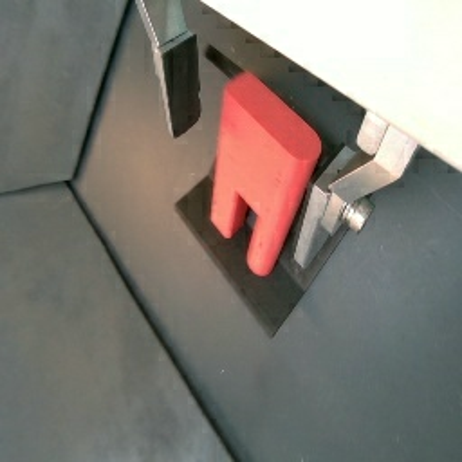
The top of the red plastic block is 8cm above the table.
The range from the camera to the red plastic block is 16cm.
